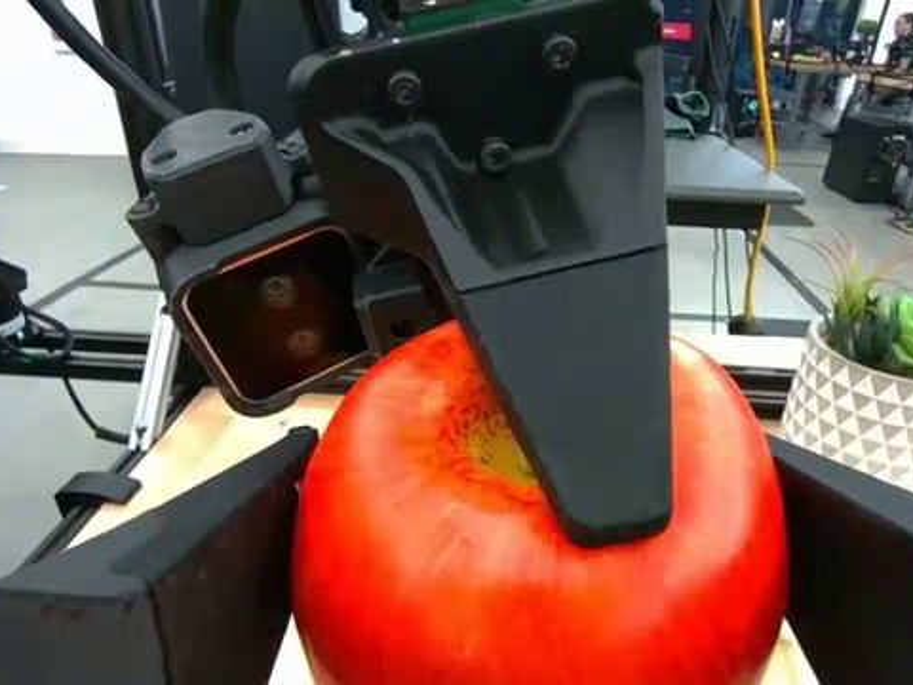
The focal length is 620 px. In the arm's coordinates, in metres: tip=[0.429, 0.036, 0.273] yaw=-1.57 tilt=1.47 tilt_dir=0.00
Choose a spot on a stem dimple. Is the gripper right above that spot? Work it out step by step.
Stem dimple: pixel (480, 451)
Going straight down, the gripper lands at: (535, 451)
Offset right in the picture ≈ -0.010 m
Offset up in the picture ≈ -0.023 m
Picture right, in the arm's axes = (cos(yaw), sin(yaw)) = (cos(-1.57), sin(-1.57)) = (0.001, -1.000)
Picture up, in the arm's axes = (-sin(yaw), cos(yaw)) = (1.000, 0.001)
Move = offset right × picture right + offset up × picture up = -0.010 × (0.001, -1.000) + (-0.023) × (1.000, 0.001) = (-0.023, 0.010) m
Goal = tip + move = (0.429, 0.036) + (-0.023, 0.010) = (0.406, 0.046) m
Length of the move = √((-0.023)² + 0.010²) = 0.025 m
Lined up (within 0.02 m)? 0.025 ≥ 0.02, so no
